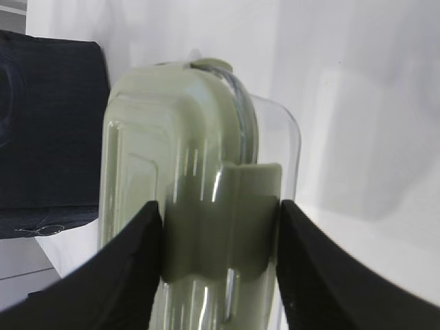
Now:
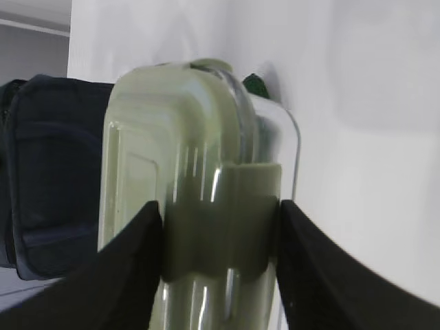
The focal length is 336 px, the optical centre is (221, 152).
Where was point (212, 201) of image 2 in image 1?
moved
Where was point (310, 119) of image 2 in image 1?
hidden
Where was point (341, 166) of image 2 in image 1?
hidden
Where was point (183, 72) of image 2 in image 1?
moved
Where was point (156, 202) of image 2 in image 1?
on the gripper
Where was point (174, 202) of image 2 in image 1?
moved
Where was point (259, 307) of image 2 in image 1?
moved
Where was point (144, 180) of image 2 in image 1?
moved
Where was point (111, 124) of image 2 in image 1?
moved
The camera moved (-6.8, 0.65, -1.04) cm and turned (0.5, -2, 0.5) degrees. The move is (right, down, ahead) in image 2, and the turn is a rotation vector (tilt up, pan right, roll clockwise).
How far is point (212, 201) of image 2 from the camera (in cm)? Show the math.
Same point in image 1: it moved, so can't triangulate
Estimated depth ≈ 10.1 cm
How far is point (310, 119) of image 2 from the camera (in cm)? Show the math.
Same point in image 1: hidden, so can't triangulate
Estimated depth ≈ 30.3 cm
